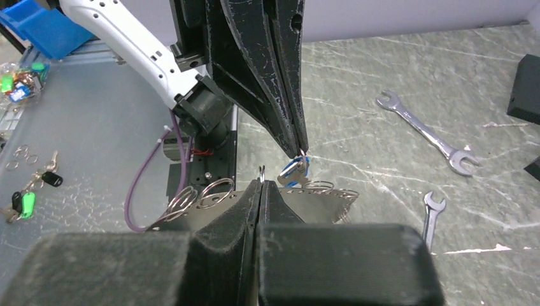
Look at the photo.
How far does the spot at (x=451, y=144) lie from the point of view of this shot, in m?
~0.52 metres
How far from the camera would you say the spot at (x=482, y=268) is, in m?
~0.41 metres
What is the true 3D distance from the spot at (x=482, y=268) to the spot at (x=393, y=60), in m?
~0.44 metres
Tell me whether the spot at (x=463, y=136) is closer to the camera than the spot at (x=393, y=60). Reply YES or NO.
YES
